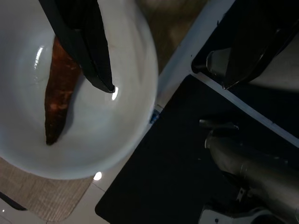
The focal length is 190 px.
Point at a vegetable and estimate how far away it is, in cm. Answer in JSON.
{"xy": [58, 93], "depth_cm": 16.6}
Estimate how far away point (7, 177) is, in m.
0.20
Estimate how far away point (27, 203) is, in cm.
20.7
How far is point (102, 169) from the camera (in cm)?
15.7
